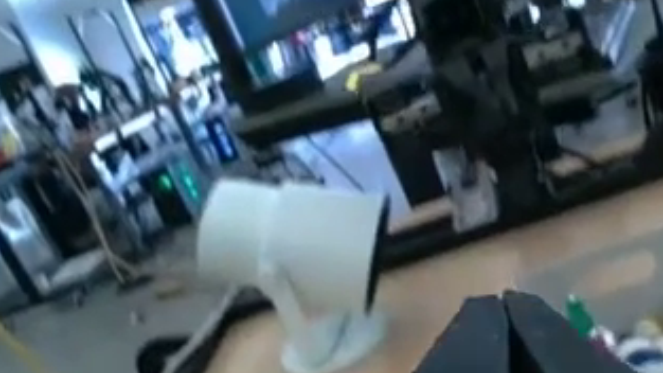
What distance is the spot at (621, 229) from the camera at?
0.62 m
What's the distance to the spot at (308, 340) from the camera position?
0.59 m
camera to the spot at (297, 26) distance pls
1.39 m
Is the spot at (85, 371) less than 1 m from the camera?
No
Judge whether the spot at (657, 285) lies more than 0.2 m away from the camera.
Yes
